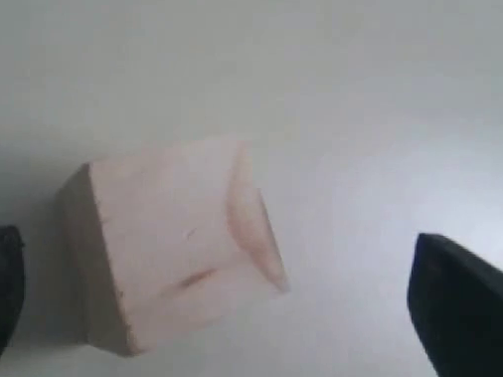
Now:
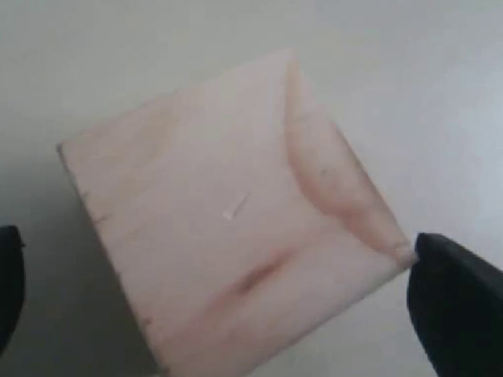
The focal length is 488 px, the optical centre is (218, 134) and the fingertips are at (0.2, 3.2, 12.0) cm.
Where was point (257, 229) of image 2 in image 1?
[199, 249]
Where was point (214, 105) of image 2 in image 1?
[187, 163]
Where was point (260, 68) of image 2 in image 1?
[220, 146]
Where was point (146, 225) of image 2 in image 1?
[133, 230]
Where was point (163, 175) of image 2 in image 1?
[149, 201]
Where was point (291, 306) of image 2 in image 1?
[211, 302]
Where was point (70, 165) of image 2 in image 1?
[92, 180]
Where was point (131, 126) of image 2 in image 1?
[135, 163]
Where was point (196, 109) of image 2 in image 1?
[176, 162]
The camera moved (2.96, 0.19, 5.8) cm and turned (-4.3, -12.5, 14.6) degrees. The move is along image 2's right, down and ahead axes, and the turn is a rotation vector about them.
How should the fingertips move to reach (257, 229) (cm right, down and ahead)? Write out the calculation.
Same point in image 1: (199, 249)
Lens distortion: small
Corrected for the turn = (199, 249) rotated by (4.3, 12.5, -14.6) degrees = (330, 201)
Shift in x = 330 - 257 = 73 px
Pixels from centre = 330 - 218 = 112 px
Depth = (focal length * move right - pixels from centre * move ahead) / shift = (488 * 2.96 - 112 * 5.8) / 73 = (1444.48 - 649.6) / 73 = 794.88 / 73 = 10.9 cm
Right of the camera = (x - centre x) * depth / focal length = (257 - 218) * 10.9 / 488 = 0.9 cm
Down from the camera = (y - centre y) * depth / focal length = (229 - 134) * 10.9 / 488 = 2.1 cm
Offset = (right, down, depth) - fingertips = (0.9, 2.1, 10.9) - (0.2, 3.2, 12.0) = (0.7, -1.1, -1.1) cm
Would the fingertips close on that exact spot? maybe
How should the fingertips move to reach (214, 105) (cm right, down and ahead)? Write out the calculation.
Same point in image 1: (187, 163)
Lens distortion: small
Corrected for the turn = (187, 163) rotated by (4.3, 12.5, -14.6) degrees = (297, 120)
Shift in x = 297 - 214 = 83 px
Pixels from centre = 297 - 218 = 79 px
Depth = (focal length * move right - pixels from centre * move ahead) / shift = (488 * 2.96 - 79 * 5.8) / 83 = (1444.48 - 458.2) / 83 = 986.28 / 83 = 11.9 cm
Right of the camera = (x - centre x) * depth / focal length = (214 - 218) * 11.9 / 488 = -0.1 cm
Down from the camera = (y - centre y) * depth / focal length = (105 - 134) * 11.9 / 488 = -0.7 cm
Offset = (right, down, depth) - fingertips = (-0.1, -0.7, 11.9) - (0.2, 3.2, 12.0) = (-0.3, -3.9, -0.1) cm
Would the fingertips close on that exact spot? no
